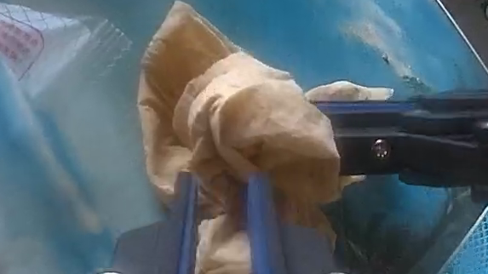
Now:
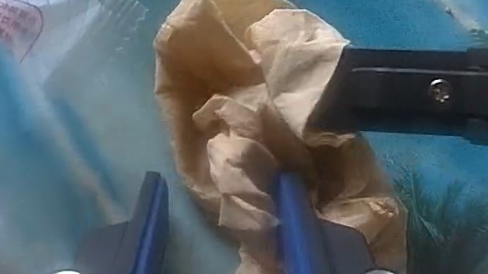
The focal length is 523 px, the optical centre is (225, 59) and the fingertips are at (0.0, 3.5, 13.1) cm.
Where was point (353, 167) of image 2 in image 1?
[295, 188]
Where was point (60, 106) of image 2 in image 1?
[44, 120]
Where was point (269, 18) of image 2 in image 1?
[235, 55]
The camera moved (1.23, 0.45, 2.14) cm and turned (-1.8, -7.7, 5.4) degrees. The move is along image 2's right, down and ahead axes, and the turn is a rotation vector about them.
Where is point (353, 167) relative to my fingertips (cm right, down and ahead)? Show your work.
In image 1: (295, 188)
Lens distortion: small
With the camera's turn undone = (295, 188) rotated by (1.8, 7.7, -5.4) degrees = (379, 164)
Shift in x = 379 - 353 = 26 px
Pixels from centre = 379 - 225 = 154 px
Depth = (focal length * move right - pixels from centre * move ahead) / shift = (523 * 1.23 - 154 * 2.14) / 26 = (643.29 - 329.56) / 26 = 313.73 / 26 = 12.1 cm
Right of the camera = (x - centre x) * depth / focal length = (353 - 225) * 12.1 / 523 = 3.0 cm
Down from the camera = (y - centre y) * depth / focal length = (167 - 59) * 12.1 / 523 = 2.5 cm
From the fingertips = (right, down, depth) - fingertips = (3.0, 2.5, 12.1) - (0.0, 3.5, 13.1) = (3.0, -1.0, -1.0) cm
Would closing now pinch that exact spot? maybe
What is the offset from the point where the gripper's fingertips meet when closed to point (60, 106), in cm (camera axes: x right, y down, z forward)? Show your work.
In image 1: (44, 120)
Lens distortion: small
With the camera's turn undone = (44, 120) rotated by (1.8, 7.7, -5.4) degrees = (125, 114)
Shift in x = 125 - 60 = 65 px
Pixels from centre = 125 - 225 = -100 px
Depth = (focal length * move right - pixels from centre * move ahead) / shift = (523 * 1.23 - (-100) * 2.14) / 65 = (643.29 - (-214)) / 65 = 857.29 / 65 = 13.2 cm
Right of the camera = (x - centre x) * depth / focal length = (60 - 225) * 13.2 / 523 = -4.2 cm
Down from the camera = (y - centre y) * depth / focal length = (106 - 59) * 13.2 / 523 = 1.2 cm
From the fingertips = (right, down, depth) - fingertips = (-4.2, 1.2, 13.2) - (0.0, 3.5, 13.1) = (-4.2, -2.3, 0.1) cm
Would closing now pinch that exact spot? no
